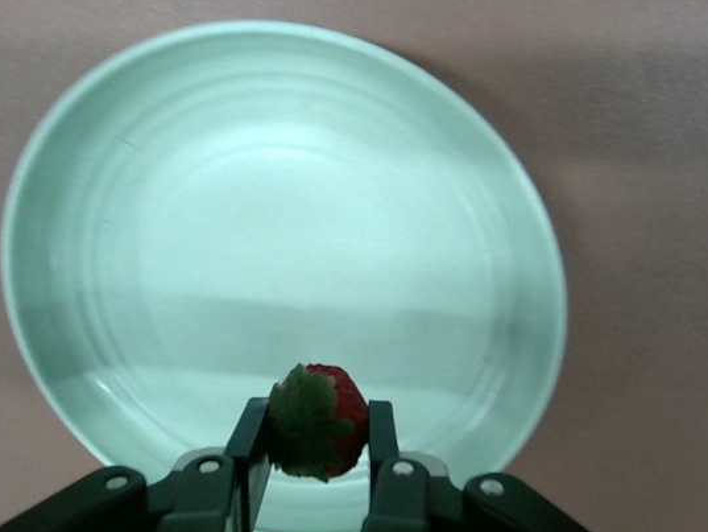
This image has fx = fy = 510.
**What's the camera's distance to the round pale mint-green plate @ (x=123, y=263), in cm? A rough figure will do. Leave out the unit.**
20

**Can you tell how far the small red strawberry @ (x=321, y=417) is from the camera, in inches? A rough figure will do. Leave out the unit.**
6

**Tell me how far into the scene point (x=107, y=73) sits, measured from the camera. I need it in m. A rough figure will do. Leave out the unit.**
0.15

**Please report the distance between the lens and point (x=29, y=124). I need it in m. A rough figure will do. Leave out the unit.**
0.19

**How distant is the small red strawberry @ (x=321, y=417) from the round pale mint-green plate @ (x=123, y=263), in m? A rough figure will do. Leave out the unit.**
0.11

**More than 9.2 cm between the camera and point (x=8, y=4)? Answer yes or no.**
yes

